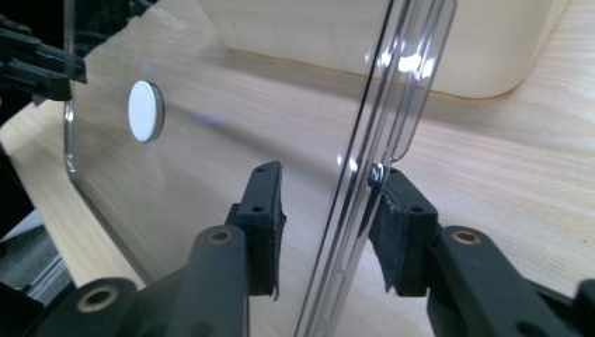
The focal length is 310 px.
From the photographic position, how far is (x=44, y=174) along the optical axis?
12.64 inches

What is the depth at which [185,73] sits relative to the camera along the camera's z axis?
1.097ft

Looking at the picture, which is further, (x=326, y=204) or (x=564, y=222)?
(x=326, y=204)

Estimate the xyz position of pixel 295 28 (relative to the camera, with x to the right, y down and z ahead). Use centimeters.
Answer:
(-0.1, -10.5, 22.9)

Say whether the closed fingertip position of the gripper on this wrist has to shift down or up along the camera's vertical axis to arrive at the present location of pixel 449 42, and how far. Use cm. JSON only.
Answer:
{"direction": "up", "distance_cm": 7.3}

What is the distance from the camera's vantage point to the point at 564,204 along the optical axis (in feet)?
0.453

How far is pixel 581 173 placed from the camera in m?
0.143

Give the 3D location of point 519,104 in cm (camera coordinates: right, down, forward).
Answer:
(12.9, -3.7, 17.5)

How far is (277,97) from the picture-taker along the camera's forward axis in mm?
253

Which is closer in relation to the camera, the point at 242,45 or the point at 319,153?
the point at 319,153

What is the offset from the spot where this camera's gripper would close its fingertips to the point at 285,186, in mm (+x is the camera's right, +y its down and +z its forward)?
(-16, 5, 86)

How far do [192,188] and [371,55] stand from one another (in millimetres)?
159

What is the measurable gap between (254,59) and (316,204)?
0.182 metres

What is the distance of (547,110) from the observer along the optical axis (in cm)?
16.7

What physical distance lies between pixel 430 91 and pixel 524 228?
0.334 feet

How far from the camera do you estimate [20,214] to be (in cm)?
116.4

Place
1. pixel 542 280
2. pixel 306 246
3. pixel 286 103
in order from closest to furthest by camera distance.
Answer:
pixel 542 280
pixel 306 246
pixel 286 103

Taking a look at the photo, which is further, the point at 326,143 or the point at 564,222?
the point at 326,143

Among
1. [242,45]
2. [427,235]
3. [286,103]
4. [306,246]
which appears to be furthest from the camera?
[242,45]

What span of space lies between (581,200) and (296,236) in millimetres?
136

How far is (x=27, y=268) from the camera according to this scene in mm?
1201

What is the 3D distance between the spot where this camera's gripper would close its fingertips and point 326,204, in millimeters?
70

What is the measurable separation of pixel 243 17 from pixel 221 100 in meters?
0.074

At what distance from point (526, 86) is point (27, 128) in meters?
0.552

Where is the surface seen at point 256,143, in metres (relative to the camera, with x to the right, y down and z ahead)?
(-0.031, -0.018, 0.231)

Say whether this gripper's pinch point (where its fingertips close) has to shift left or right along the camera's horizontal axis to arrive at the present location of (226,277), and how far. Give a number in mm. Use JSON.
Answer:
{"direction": "left", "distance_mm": 22}

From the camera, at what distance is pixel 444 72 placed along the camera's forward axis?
180 millimetres
